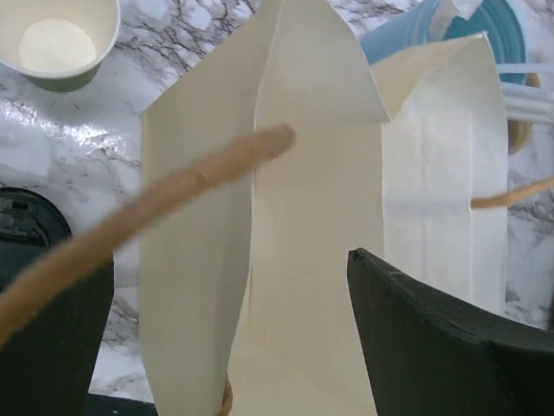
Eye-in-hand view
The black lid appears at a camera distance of 12.7 inches.
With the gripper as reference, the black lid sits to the left.
